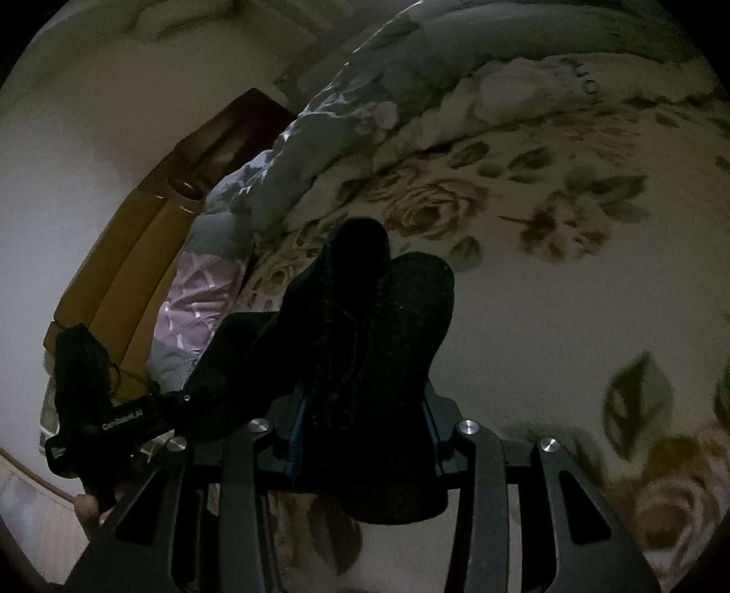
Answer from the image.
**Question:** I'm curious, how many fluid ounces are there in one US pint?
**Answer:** 16 fluid ounces

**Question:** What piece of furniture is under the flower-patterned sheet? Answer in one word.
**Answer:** Bed

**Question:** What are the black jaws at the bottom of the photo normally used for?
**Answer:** Gripping and holding objects

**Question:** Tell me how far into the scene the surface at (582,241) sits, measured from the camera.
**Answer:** 18.7cm

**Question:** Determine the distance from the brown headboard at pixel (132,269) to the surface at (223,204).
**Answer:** 45.3cm

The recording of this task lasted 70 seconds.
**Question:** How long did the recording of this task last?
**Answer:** The recording lasted 70 seconds.

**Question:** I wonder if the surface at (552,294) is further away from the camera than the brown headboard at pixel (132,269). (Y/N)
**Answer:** N

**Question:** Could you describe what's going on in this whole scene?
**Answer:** In a dimly lit bedroom, a black gripper holds a piece of dark fabric above a bed with a rose-patterned sheet. A rumpled bluish-grey cover lies across the far side, near a brown padded headboard. Another black device with a hand on it is visible at the left.

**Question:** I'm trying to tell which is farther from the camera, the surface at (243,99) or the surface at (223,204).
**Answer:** the surface at (243,99)

